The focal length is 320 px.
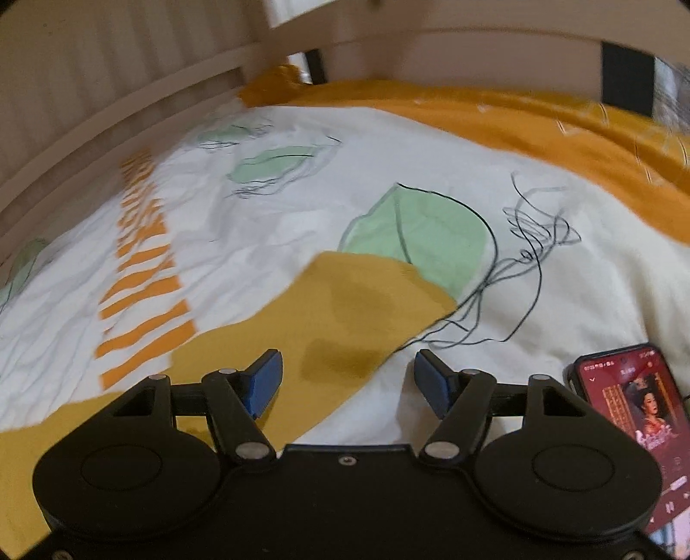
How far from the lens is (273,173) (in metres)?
0.361

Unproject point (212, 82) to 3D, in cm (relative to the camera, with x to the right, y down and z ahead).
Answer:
(-44.1, -64.9, 82.4)

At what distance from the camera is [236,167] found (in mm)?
417

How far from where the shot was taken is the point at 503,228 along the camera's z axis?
0.208m

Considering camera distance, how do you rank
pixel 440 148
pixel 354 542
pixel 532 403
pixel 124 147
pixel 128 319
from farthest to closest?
pixel 124 147 > pixel 440 148 > pixel 128 319 > pixel 532 403 > pixel 354 542

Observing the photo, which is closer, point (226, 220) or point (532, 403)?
point (532, 403)

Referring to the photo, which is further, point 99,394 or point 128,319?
point 128,319

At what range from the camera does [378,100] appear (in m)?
0.459

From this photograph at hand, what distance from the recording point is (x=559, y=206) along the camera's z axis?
21.2 centimetres

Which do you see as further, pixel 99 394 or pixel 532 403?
pixel 99 394

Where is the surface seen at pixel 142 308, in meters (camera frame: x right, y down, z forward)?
(-0.183, 0.022, 0.243)

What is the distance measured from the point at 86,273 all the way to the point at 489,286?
1.604ft

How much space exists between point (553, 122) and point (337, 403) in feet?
1.185

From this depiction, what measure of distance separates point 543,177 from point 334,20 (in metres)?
0.602

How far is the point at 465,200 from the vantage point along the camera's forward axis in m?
0.239

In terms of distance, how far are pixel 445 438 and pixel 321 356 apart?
117 millimetres

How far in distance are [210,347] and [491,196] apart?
0.238 m

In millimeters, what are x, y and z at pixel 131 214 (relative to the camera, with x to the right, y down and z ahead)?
(-347, -109, 420)

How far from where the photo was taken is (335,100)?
532mm

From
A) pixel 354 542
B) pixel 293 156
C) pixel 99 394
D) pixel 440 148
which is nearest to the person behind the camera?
pixel 354 542

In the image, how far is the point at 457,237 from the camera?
21.4 cm

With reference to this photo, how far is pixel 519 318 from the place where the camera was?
0.526 feet

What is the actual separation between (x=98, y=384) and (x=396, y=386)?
8.99 inches
